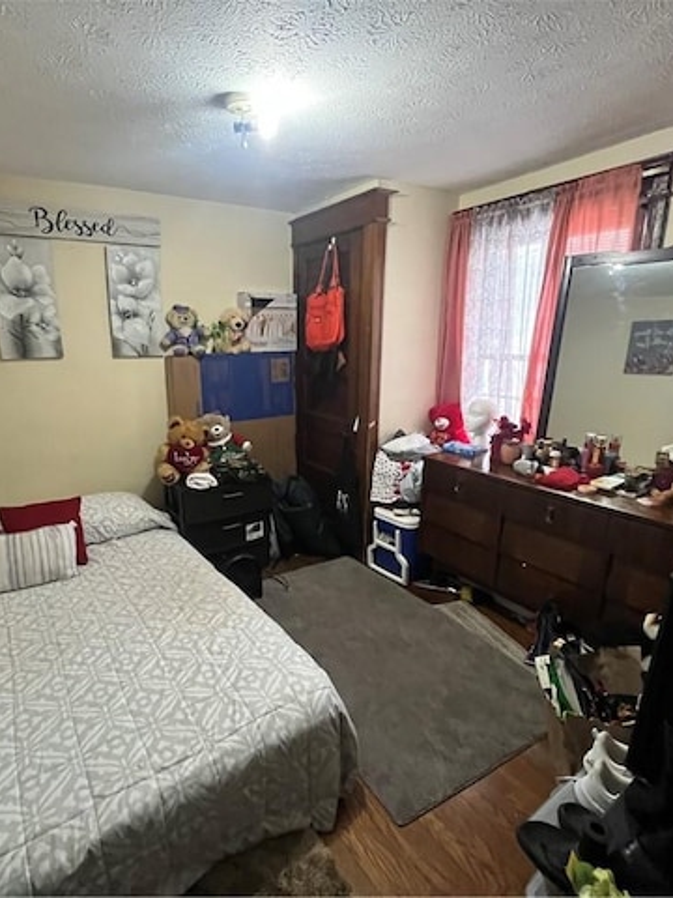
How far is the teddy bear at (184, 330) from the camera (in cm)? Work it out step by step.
Edge pixels: (183, 304), (183, 356)
Physical span ≈ 30.6 cm
Span in pixels = 356 − 304 = 52 px
Focal length ≈ 460 px
Depth = focal length × physical span ÷ span in pixels = 460 × 30.6 ÷ 52 = 270.7 cm
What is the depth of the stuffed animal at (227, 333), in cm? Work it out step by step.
Edge pixels: (230, 308), (230, 353)
Physical span ≈ 28.1 cm
Span in pixels = 353 − 308 = 45 px
Depth = focal length × physical span ÷ span in pixels = 460 × 28.1 ÷ 45 = 287.2 cm
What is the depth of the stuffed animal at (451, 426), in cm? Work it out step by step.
Edge pixels: (446, 401), (446, 444)
Physical span ≈ 25.6 cm
Span in pixels = 444 − 401 = 43 px
Depth = focal length × physical span ÷ span in pixels = 460 × 25.6 ÷ 43 = 273.9 cm
